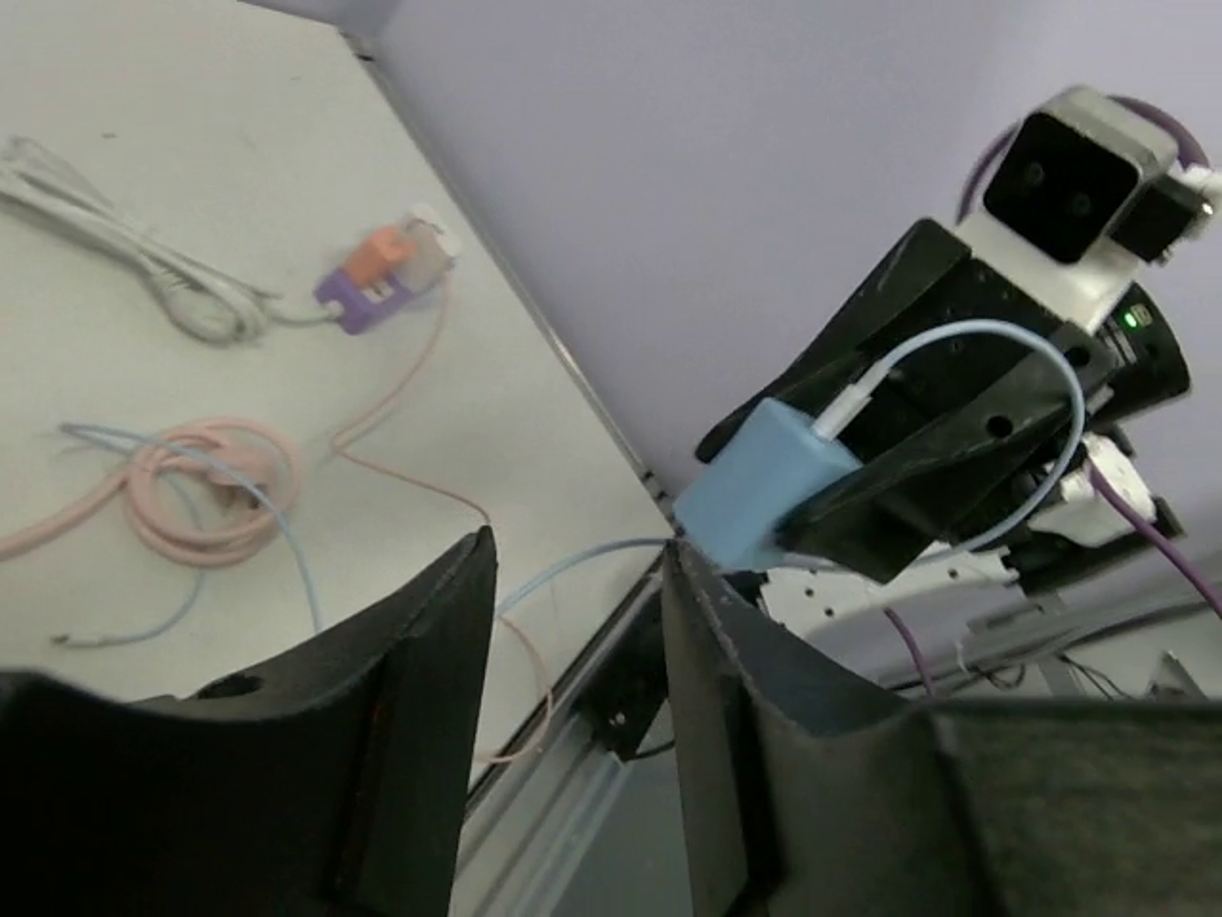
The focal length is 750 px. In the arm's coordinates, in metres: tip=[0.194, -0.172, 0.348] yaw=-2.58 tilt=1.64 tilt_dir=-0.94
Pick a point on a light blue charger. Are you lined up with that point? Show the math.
Light blue charger: at (778, 463)
Spot straight below the gripper: (30, 891)
Gap right in the picture ≈ 0.051 m
Gap up in the picture ≈ 0.048 m
Picture right, in the arm's axes = (cos(yaw), sin(yaw)) = (cos(-2.58), sin(-2.58)) = (-0.846, -0.533)
Picture up, in the arm's axes = (-sin(yaw), cos(yaw)) = (0.533, -0.846)
Move = gap right * picture right + gap up * picture up = 0.051 * (-0.846, -0.533) + 0.048 * (0.533, -0.846) = (-0.018, -0.068) m
Goal = tip + move = (0.194, -0.172) + (-0.018, -0.068) = (0.176, -0.240) m
Length of the move = sqrt((-0.018)^2 + (-0.068)^2) = 0.070 m
Lined up (within 0.02 m)? 0.070 >= 0.02, so no
